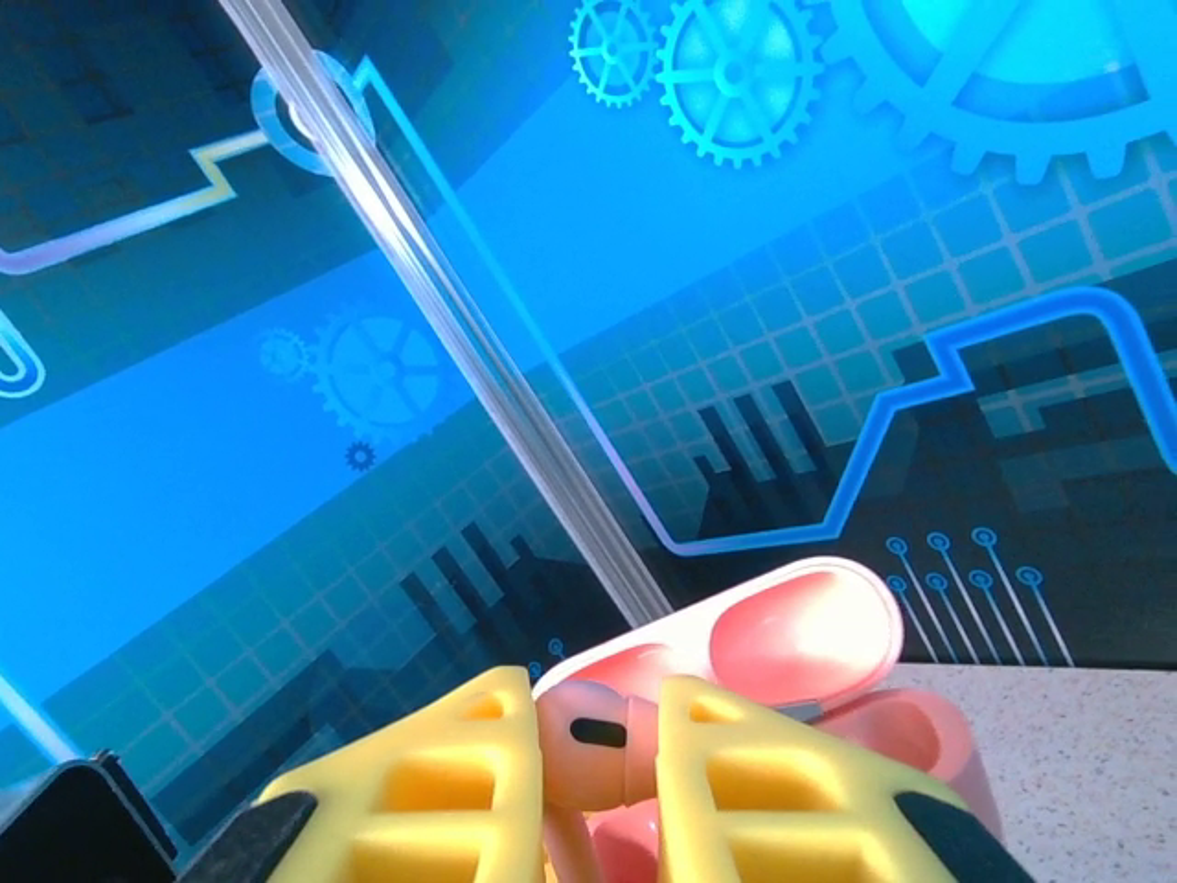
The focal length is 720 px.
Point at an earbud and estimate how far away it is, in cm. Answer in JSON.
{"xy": [598, 734], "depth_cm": 8.5}
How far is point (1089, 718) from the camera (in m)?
0.512
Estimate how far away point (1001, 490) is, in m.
0.527
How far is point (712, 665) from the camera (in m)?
0.110
